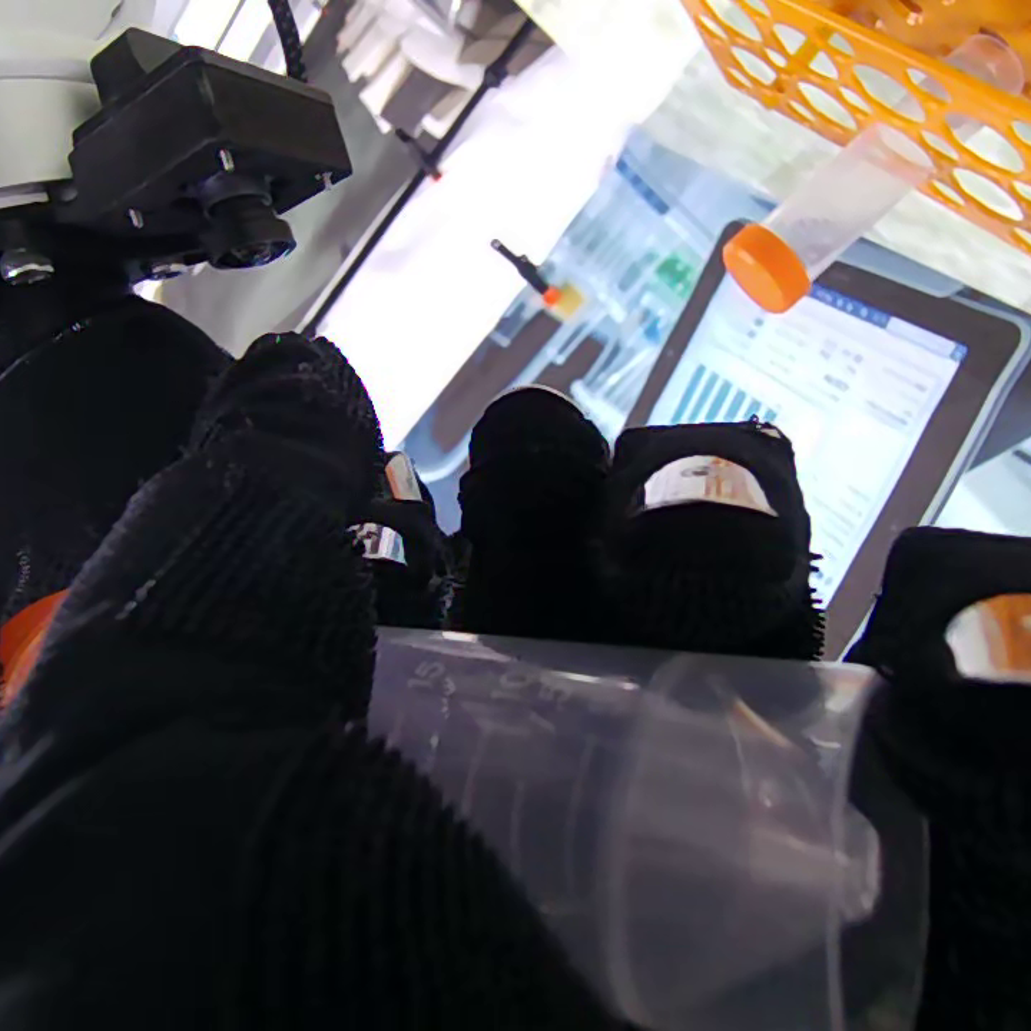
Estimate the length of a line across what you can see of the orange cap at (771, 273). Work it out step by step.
Actual span: about 3.3 cm
Edge pixels: (734, 236), (798, 300)
Span in the image = sqrt((798 - 734)^2 + (300 - 236)^2) = 91 px
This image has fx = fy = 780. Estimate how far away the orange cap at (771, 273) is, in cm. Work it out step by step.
Depth = focal length * actual span / span in the image = 780 * 3.3 / 91 = 28.3 cm
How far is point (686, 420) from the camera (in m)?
0.879
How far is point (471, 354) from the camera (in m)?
1.128
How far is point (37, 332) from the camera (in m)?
0.174
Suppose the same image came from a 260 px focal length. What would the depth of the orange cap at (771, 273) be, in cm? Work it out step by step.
Depth = focal length * actual span / span in the image = 260 * 3.3 / 91 = 9.4 cm
